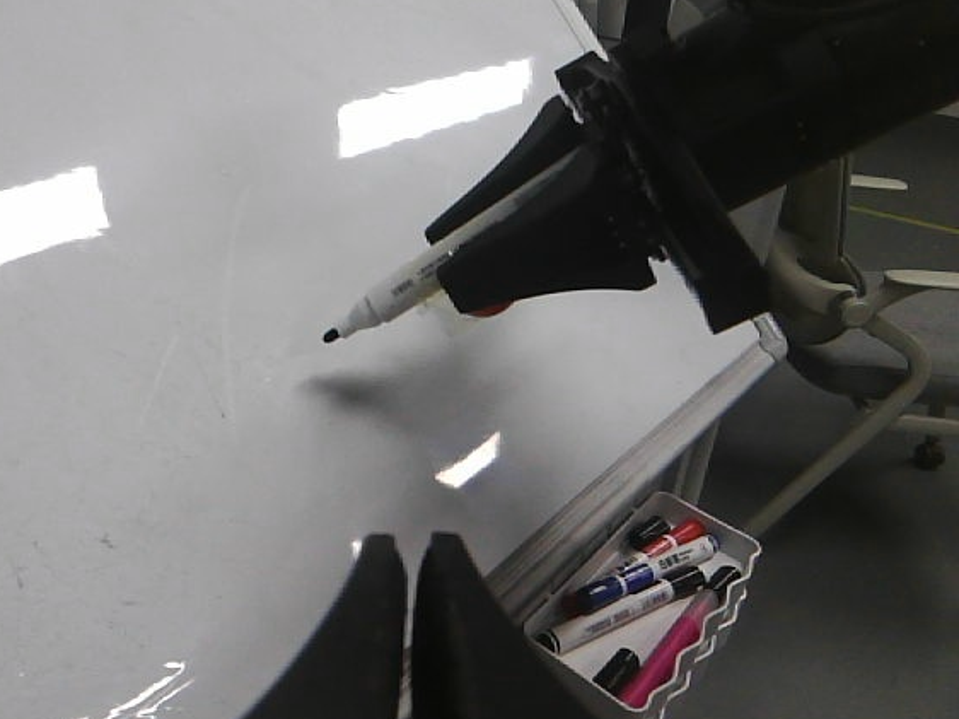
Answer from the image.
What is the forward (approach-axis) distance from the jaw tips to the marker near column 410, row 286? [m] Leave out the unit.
0.197
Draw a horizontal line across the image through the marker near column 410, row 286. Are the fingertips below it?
yes
